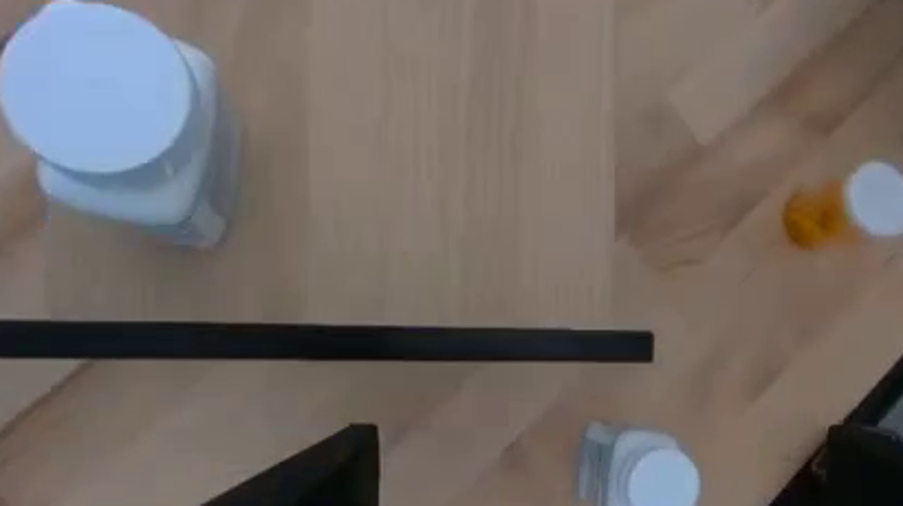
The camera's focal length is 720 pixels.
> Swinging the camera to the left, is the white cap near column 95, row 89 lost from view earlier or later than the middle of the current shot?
Later
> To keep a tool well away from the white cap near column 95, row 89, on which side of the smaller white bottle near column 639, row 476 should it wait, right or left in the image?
Right
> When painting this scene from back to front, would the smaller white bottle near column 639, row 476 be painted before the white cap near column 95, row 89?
Yes
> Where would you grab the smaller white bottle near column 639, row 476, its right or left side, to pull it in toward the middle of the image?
Left
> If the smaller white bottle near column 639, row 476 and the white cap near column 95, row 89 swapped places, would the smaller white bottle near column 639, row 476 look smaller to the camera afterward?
No
